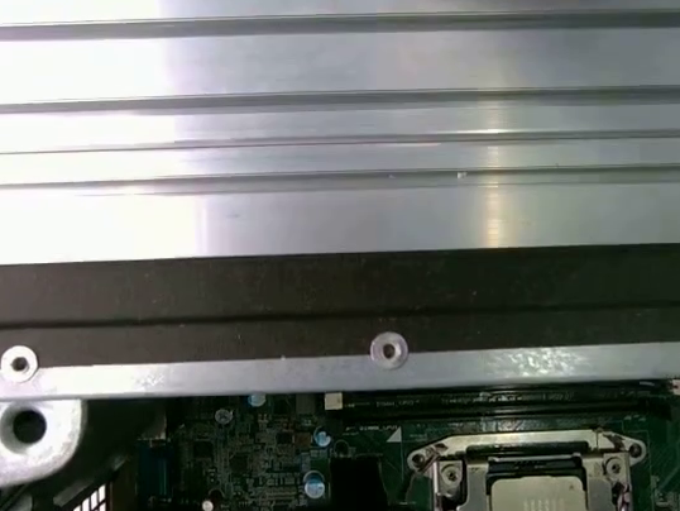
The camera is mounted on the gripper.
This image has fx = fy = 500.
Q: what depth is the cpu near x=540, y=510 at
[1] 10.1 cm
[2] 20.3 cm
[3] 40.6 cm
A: 2
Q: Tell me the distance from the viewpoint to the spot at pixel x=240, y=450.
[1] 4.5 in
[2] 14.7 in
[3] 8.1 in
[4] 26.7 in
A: 3
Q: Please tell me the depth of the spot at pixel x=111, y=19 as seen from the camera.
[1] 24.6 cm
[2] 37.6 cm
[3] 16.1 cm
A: 1
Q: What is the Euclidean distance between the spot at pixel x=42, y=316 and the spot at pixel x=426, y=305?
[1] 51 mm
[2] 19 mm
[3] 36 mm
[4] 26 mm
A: 1
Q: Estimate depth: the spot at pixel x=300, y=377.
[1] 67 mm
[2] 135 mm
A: 1
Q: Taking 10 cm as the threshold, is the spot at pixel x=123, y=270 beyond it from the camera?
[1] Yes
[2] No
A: 2
